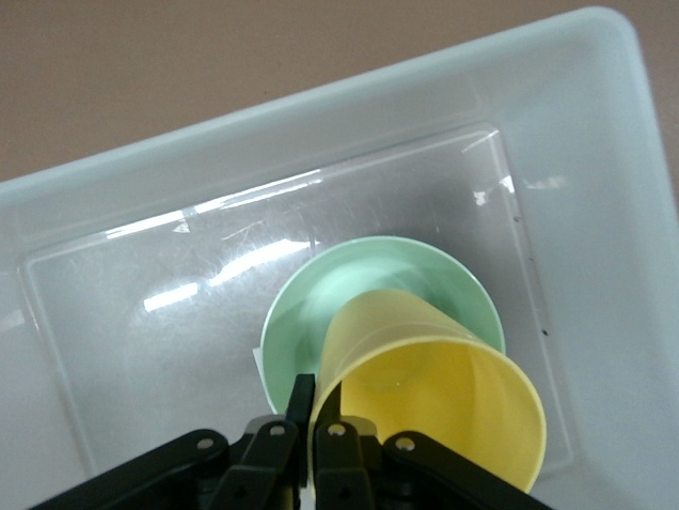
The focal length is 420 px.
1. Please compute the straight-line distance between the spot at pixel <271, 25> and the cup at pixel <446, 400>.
Around 229 millimeters, point to point.
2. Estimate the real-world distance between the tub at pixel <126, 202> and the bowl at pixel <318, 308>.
It's about 115 millimeters.
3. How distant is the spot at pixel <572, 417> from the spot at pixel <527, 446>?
About 130 millimeters.
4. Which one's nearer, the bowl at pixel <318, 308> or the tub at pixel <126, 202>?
Pretty sure it's the tub.
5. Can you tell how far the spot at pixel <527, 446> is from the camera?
146 millimeters, roughly.
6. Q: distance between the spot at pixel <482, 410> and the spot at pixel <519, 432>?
Somewhere around 29 millimeters.
